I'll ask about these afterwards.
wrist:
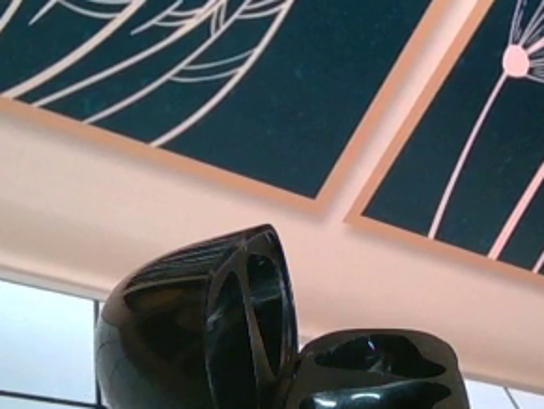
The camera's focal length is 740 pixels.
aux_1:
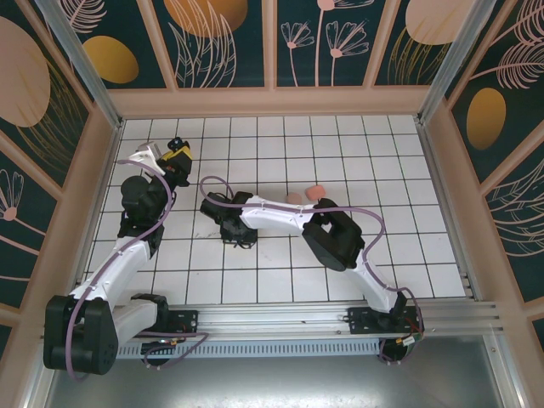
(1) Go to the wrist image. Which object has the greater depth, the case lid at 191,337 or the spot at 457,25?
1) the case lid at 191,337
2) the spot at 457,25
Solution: 2)
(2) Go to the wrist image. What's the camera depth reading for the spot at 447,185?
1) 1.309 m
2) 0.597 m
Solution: 2)
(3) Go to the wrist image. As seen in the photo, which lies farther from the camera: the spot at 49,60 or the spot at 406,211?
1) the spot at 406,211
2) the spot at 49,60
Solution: 1)
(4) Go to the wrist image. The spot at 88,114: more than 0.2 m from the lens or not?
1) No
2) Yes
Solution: 2)
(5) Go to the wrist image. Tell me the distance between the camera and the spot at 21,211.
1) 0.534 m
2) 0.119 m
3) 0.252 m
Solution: 1)
